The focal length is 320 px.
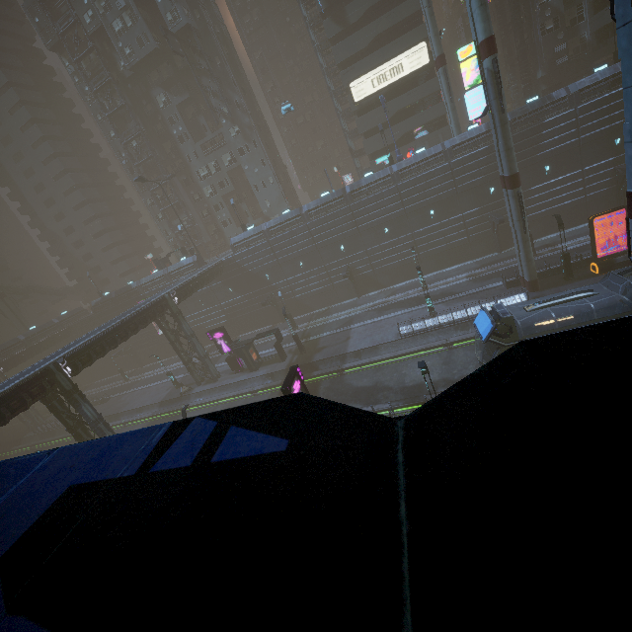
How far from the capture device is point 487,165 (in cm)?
3478

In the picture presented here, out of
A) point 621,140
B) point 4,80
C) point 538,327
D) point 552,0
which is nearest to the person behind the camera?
point 538,327

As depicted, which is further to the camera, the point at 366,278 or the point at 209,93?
the point at 209,93

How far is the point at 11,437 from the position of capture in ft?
173

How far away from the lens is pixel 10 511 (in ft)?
5.42

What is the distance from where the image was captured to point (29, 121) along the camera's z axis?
57781 millimetres

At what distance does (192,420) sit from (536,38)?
5612cm

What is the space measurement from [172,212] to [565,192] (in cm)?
6152

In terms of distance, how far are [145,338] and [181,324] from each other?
2474cm

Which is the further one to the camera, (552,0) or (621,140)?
(552,0)

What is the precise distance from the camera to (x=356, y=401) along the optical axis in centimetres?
2595

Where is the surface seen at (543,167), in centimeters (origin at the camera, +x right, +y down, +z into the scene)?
(2449, -1599, 3400)

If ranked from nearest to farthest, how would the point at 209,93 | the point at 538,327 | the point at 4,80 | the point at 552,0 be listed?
the point at 538,327
the point at 552,0
the point at 209,93
the point at 4,80

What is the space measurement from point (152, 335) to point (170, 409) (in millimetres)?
21820

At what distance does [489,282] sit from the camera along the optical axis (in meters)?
32.3

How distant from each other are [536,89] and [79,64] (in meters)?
67.2

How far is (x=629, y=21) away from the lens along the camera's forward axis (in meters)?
9.84

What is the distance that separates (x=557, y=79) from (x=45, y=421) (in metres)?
88.3

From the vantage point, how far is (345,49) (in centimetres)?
4200

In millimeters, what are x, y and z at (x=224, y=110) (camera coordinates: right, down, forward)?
(-14571, -32843, 50406)

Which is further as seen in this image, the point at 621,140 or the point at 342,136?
the point at 342,136

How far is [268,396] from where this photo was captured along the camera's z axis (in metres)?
32.5

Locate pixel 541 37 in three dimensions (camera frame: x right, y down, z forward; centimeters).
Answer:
(2682, -3316, 3756)
